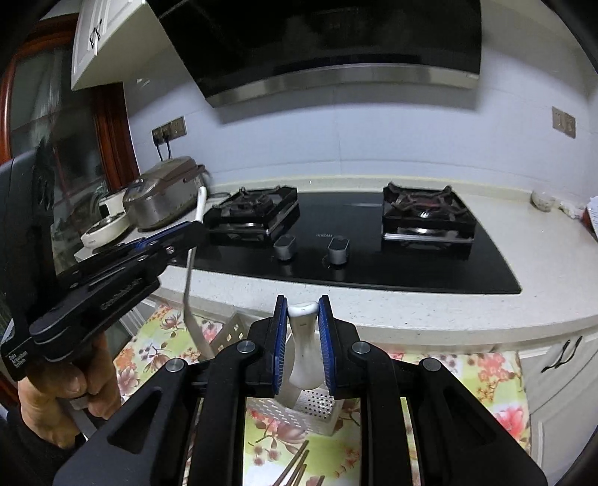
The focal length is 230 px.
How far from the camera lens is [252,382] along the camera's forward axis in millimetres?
66

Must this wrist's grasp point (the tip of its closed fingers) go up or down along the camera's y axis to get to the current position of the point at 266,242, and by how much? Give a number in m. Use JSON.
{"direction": "up", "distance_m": 0.046}

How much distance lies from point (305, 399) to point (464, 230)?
0.43 meters

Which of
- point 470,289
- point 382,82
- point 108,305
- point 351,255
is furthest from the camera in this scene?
point 382,82

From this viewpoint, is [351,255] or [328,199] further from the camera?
[328,199]

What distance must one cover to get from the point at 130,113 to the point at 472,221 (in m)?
1.61

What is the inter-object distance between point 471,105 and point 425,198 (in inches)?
17.48

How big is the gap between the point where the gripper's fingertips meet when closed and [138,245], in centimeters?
13.4

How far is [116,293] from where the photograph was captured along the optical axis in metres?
0.08

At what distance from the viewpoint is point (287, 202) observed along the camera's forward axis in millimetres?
633

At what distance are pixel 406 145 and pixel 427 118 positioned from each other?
12.5 centimetres

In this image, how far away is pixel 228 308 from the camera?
366 millimetres

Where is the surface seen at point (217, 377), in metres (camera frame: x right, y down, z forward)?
(-0.027, 0.042, 0.063)

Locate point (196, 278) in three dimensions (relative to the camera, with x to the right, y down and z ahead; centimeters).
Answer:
(-21.3, 6.3, 43.3)

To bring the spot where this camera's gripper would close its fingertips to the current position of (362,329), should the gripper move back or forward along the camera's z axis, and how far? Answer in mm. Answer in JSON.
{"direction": "forward", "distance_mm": 164}

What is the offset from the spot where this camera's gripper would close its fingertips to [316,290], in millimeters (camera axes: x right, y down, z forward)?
(24, 32, 234)

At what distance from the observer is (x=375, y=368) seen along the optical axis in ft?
0.22

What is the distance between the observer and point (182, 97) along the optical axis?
2.565 feet

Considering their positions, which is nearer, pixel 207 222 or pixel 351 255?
pixel 351 255

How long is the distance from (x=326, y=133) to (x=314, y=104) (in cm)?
11.4

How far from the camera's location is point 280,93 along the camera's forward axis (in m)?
0.69

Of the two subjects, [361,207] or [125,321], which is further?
[125,321]

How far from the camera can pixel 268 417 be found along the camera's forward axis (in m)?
0.27

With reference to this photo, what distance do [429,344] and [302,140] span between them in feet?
2.44

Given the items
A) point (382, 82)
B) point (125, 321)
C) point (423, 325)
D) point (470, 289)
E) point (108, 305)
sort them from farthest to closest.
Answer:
point (125, 321)
point (382, 82)
point (470, 289)
point (423, 325)
point (108, 305)

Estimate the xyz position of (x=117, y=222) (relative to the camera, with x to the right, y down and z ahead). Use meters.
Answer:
(-0.705, -0.093, 0.675)

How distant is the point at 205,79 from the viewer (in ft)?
1.91
